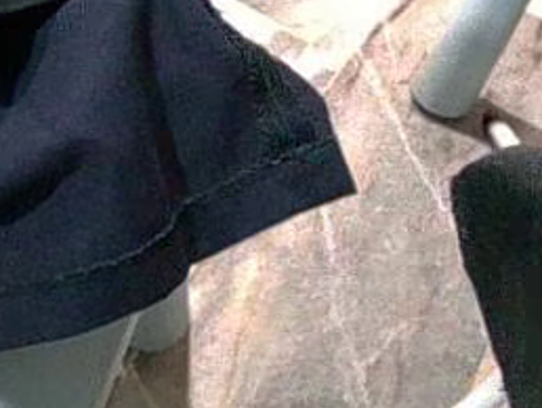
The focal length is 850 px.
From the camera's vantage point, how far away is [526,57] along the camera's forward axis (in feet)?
3.815

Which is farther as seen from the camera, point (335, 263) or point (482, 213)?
point (335, 263)

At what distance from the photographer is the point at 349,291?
0.937 meters

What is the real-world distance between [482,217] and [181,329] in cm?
78.1

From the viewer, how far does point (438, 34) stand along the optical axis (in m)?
1.159

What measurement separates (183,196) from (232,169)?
0.018 metres

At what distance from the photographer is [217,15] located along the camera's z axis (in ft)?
0.915

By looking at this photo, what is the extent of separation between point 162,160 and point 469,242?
0.562ft

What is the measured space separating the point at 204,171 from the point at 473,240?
175mm

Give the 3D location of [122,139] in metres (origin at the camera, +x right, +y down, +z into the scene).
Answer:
(-0.045, -0.019, 0.256)

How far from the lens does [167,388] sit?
33.35 inches

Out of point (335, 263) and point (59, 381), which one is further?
point (335, 263)

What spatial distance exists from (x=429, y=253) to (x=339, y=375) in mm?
178

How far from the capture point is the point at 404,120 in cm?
106.7

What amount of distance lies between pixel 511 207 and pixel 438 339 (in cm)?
85.5

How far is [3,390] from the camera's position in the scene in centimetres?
47.1

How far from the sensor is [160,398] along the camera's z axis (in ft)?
2.756

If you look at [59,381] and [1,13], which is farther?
[59,381]

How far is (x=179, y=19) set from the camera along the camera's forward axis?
0.271m

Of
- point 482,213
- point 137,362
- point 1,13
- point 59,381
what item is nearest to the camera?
point 482,213

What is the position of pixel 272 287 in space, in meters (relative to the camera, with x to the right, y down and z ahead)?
(-0.002, 0.085, 0.921)

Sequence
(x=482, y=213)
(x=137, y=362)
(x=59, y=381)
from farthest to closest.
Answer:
1. (x=137, y=362)
2. (x=59, y=381)
3. (x=482, y=213)

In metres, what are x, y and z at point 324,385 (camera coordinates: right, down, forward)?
(0.048, 0.176, 0.880)
